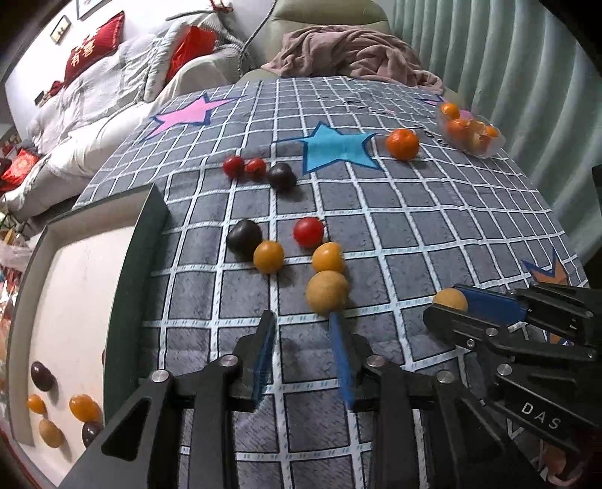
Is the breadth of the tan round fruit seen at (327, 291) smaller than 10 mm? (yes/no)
no
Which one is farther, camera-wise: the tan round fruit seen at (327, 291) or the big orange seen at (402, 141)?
Farther: the big orange
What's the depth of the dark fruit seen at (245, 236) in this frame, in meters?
Roughly 0.152 m.
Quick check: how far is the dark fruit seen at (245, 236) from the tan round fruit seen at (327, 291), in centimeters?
Looks like 6.7 cm.
